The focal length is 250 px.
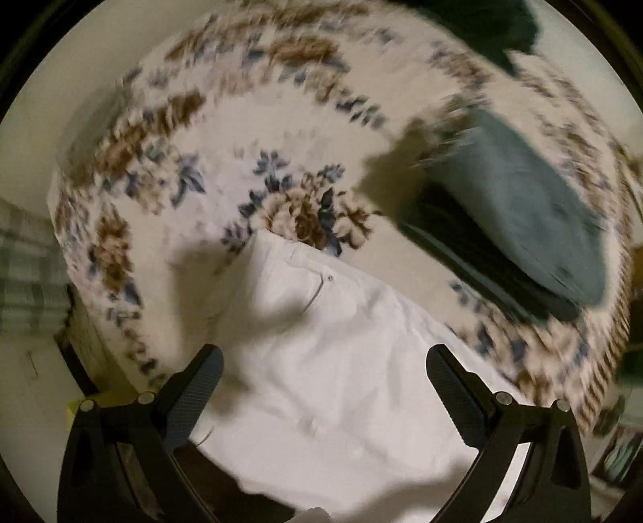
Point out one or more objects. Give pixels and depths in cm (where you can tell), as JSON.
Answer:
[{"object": "floral bedspread", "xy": [225, 133], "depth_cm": 38.3}, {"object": "pants", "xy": [346, 362]}]

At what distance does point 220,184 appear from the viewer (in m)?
0.371

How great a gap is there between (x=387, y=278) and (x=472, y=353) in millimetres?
184

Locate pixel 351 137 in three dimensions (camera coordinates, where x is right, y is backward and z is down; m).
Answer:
(0.044, -0.373, -0.234)

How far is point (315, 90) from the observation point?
38.9 cm

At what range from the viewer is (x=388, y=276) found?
0.339 meters

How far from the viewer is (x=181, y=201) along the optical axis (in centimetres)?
36.9

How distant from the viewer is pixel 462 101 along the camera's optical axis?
0.384 meters

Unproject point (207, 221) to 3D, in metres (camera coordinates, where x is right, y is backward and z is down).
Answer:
(-0.190, -0.363, -0.088)

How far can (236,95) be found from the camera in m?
0.394

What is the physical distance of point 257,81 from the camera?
0.397m

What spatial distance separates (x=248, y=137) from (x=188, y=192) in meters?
0.145

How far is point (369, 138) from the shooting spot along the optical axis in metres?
0.372

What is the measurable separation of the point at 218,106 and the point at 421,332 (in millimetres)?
563

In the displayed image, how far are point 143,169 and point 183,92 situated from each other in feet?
0.740
